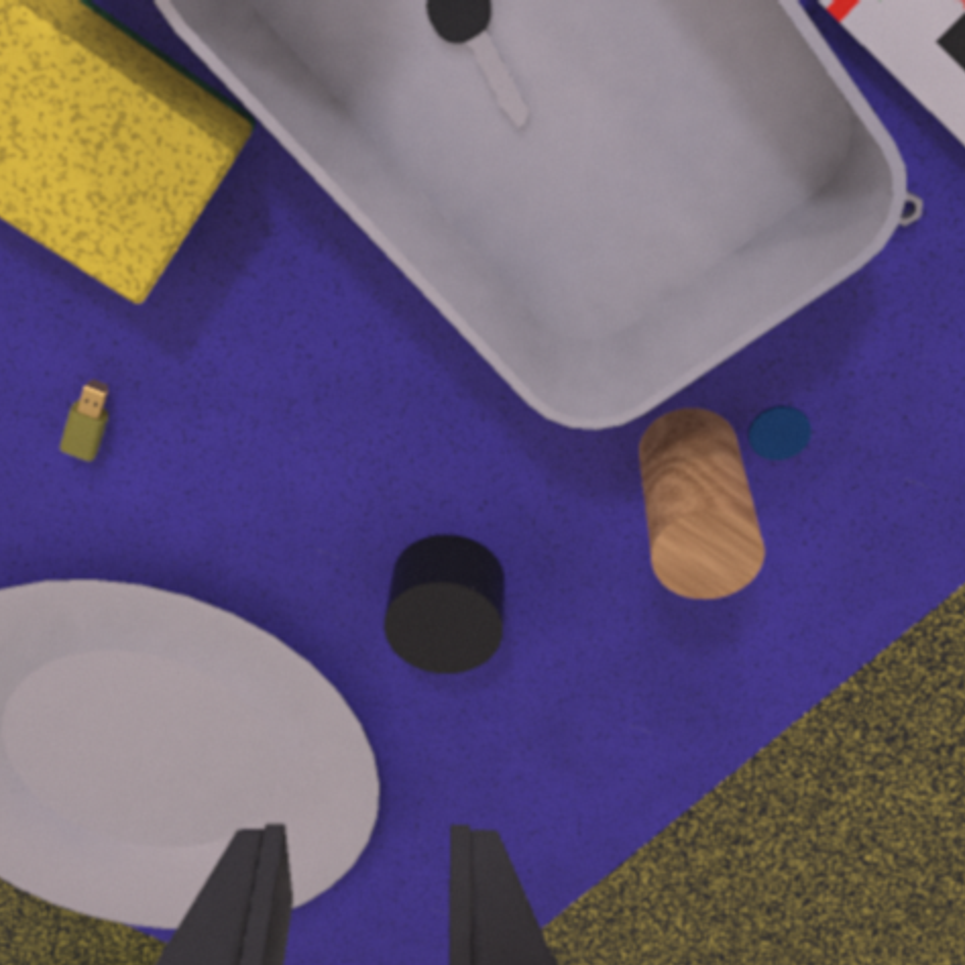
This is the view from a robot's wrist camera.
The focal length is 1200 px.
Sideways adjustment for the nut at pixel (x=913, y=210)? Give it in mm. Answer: right 161
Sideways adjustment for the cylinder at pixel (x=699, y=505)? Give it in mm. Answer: right 90
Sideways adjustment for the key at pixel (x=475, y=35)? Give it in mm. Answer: right 15
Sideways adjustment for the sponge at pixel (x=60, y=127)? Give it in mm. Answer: left 112
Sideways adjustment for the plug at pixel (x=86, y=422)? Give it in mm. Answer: left 132
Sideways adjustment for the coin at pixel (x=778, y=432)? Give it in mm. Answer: right 130
